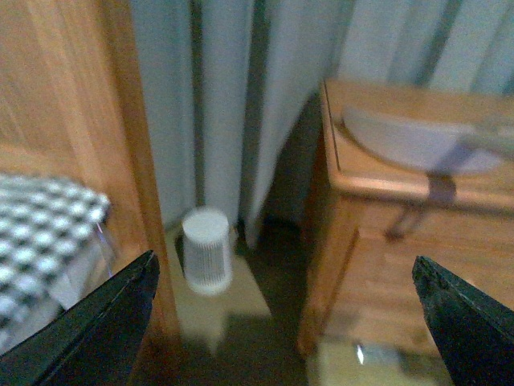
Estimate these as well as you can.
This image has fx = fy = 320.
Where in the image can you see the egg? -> egg not visible
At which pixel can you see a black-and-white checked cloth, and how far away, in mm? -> (41,233), 286mm
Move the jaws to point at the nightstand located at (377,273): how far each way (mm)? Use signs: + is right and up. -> [170, -262]
